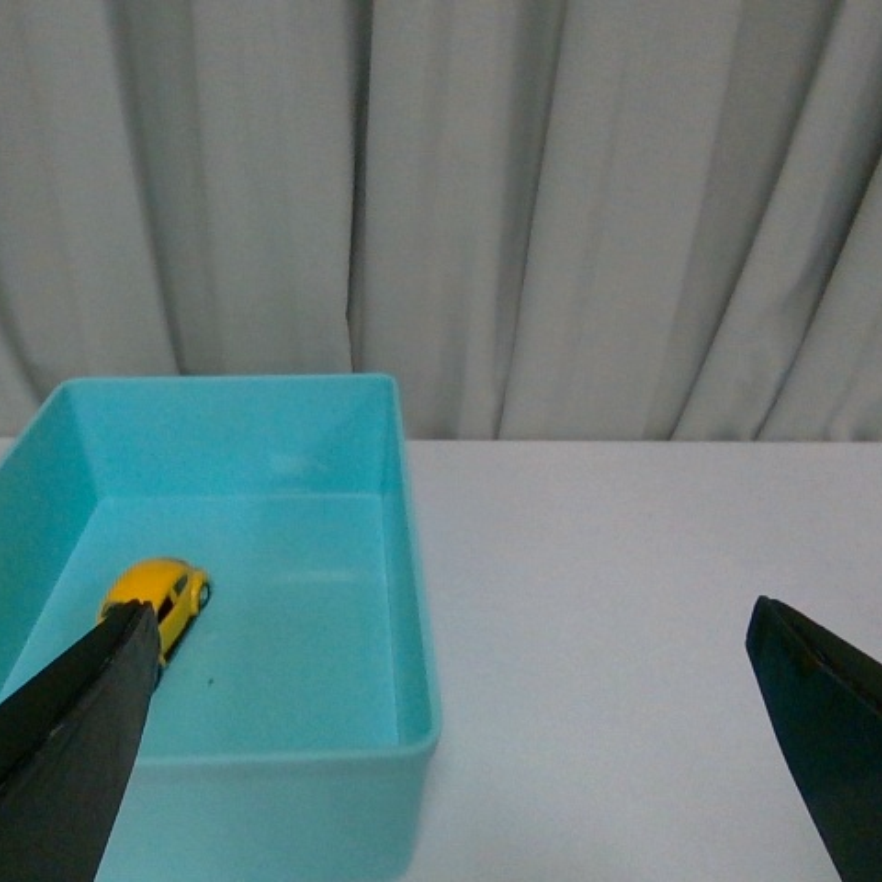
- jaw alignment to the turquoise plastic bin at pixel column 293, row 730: 5.2 cm to the left, 24.8 cm down
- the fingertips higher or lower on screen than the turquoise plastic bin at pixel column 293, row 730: Higher
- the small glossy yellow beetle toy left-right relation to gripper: Left
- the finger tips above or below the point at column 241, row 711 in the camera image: Above
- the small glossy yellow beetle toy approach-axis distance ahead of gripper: 24.0 cm
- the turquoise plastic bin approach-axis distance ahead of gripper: 18.1 cm
